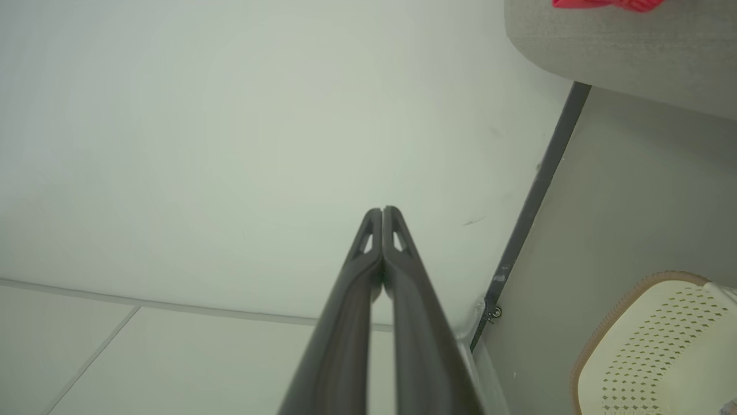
- From the viewpoint of this shot, is the spot at pixel (220, 166) under 100cm away?
A. No
B. Yes
- B
- What distance separates the spot at pixel (459, 29) from the camera?
A. 119cm
B. 229cm
C. 442cm
D. 62cm
- D
- Which is nearer in depth, the spot at pixel (207, 274) or the spot at pixel (554, 102)?
A. the spot at pixel (207, 274)
B. the spot at pixel (554, 102)
- B
- Relative to the spot at pixel (424, 74), how far back does the spot at pixel (524, 252) sit?
A. 21cm
B. 39cm
- A
- I'd like to know the distance between the spot at pixel (207, 274) and the spot at pixel (554, 102).
A. 115cm
B. 76cm
- A
- Distance of the spot at pixel (346, 217) from the lens?
A. 61cm
B. 85cm
- B
